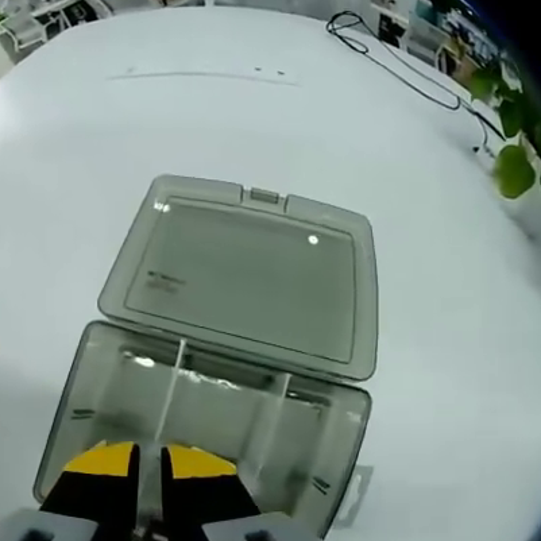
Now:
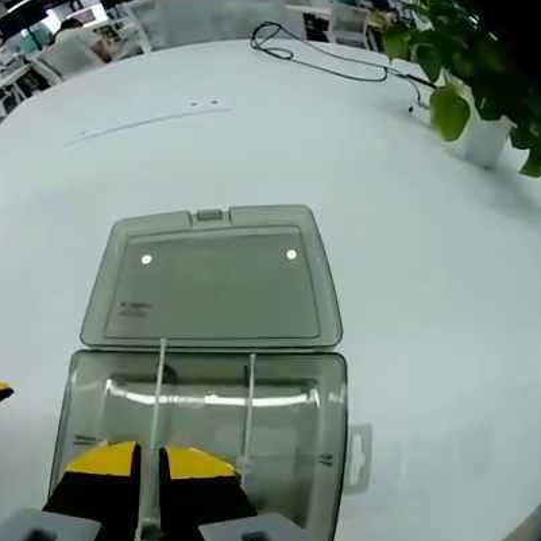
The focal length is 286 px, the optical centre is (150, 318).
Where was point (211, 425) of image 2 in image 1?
[217, 422]
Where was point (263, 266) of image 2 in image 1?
[308, 269]
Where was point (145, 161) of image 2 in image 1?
[196, 114]
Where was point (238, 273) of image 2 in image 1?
[282, 269]
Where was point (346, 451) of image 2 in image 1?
[346, 487]
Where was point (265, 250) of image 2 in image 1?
[313, 251]
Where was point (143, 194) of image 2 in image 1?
[189, 151]
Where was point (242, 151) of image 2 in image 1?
[303, 133]
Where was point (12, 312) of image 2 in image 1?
[23, 252]
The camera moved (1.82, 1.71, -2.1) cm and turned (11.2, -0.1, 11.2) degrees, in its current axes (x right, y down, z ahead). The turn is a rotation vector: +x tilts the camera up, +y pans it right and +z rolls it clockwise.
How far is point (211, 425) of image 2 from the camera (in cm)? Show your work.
In image 1: (217, 422)
Lens distortion: too large to triangulate
Depth by eye ≈ 17.3 cm
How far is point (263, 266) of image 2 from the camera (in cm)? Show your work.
In image 1: (308, 269)
Lens distortion: too large to triangulate
Depth by eye ≈ 18.4 cm
